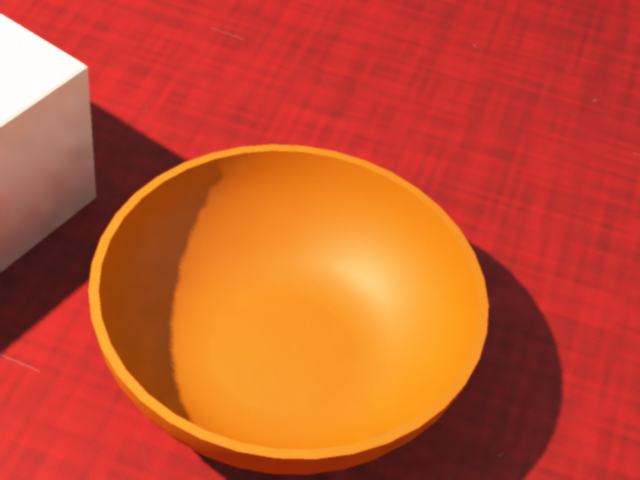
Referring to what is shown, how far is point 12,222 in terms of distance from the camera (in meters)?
0.396

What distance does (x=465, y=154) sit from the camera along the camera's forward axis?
0.470 metres

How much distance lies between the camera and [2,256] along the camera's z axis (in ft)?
1.317

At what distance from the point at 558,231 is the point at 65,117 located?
0.190m

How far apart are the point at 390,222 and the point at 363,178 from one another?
0.059 feet

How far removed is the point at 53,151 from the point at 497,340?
0.167m

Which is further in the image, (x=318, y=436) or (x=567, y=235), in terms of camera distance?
(x=567, y=235)

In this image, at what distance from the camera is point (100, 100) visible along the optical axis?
18.46 inches

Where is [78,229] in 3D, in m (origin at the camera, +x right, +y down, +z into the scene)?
(-0.088, -0.004, 0.423)

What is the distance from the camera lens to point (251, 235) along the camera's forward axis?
413 millimetres

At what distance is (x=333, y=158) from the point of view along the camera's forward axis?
1.326 ft

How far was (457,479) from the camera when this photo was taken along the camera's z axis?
1.215ft

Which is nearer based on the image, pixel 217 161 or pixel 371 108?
pixel 217 161

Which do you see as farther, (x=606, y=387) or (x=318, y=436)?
(x=606, y=387)

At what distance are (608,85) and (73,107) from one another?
24.1 centimetres

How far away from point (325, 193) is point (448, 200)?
62 mm

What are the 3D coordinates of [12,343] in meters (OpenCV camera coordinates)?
(-0.103, 0.035, 0.387)

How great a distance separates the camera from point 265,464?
328 millimetres

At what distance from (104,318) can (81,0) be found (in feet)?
0.664

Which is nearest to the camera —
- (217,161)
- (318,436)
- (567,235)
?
(318,436)

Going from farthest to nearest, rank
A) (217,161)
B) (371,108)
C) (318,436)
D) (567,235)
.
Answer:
(371,108)
(567,235)
(217,161)
(318,436)

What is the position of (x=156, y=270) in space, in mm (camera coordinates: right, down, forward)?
(-55, 10, 394)

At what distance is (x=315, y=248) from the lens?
1.362ft
